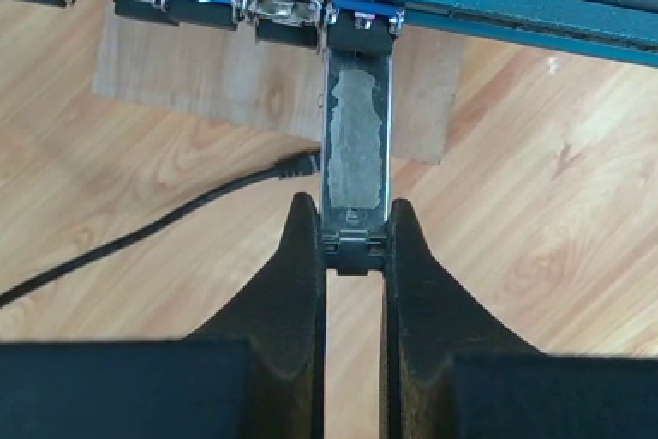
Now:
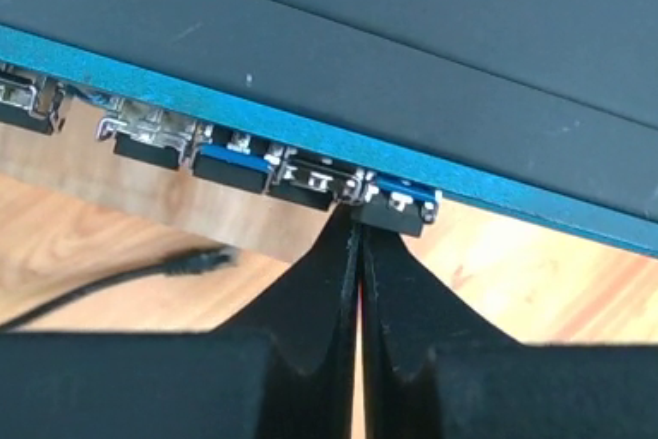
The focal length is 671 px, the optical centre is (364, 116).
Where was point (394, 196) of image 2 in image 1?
[358, 15]
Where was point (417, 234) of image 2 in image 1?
[388, 50]
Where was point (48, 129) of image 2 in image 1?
[58, 0]
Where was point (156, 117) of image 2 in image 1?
out of view
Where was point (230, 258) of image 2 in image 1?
hidden
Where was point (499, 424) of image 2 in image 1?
on the gripper
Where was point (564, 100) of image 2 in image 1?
out of view
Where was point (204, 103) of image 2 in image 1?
out of view
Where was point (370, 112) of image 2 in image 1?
out of view
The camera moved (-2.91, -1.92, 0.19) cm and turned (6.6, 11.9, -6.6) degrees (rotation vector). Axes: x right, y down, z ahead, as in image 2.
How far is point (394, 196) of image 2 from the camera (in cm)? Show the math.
Match in image 1: (358, 15)
Lens distortion: small
Without the rotation = (358, 15) rotated by (-6.6, -11.9, 6.6) degrees = (225, 84)
Parallax in x = 225 - 394 = -169 px
Pixels from centre = 225 - 364 = -139 px
Depth = (focal length * move right - pixels from centre * move ahead) / parallax = (671 * (-2.91) - (-139) * 0.19) / (-169) = (-1952.61 - (-26.41)) / (-169) = -1926.2 / (-169) = 11.4 cm
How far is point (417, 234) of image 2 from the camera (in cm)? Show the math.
Match in image 1: (388, 50)
Lens distortion: small
Without the rotation = (388, 50) rotated by (-6.6, -11.9, 6.6) degrees = (251, 122)
Parallax in x = 251 - 417 = -166 px
Pixels from centre = 251 - 364 = -113 px
Depth = (focal length * move right - pixels from centre * move ahead) / parallax = (671 * (-2.91) - (-113) * 0.19) / (-166) = (-1952.61 - (-21.47)) / (-166) = -1931.14 / (-166) = 11.6 cm
